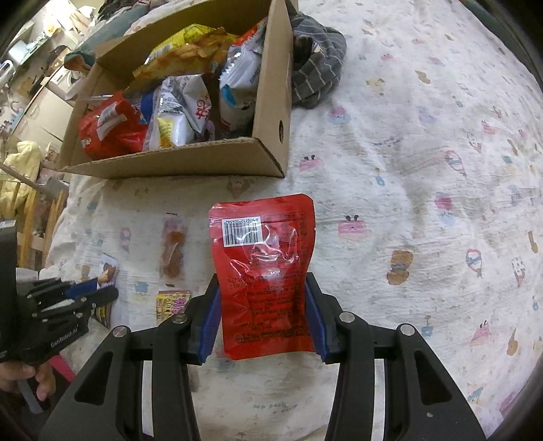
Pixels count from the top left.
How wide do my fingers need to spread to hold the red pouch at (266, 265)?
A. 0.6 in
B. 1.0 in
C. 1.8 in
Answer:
C
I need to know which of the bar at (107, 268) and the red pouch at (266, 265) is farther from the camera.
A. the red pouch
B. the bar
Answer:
B
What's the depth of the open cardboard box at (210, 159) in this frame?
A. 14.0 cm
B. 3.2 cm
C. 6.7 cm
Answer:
A
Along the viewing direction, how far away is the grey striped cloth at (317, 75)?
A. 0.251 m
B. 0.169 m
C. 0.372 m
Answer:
B
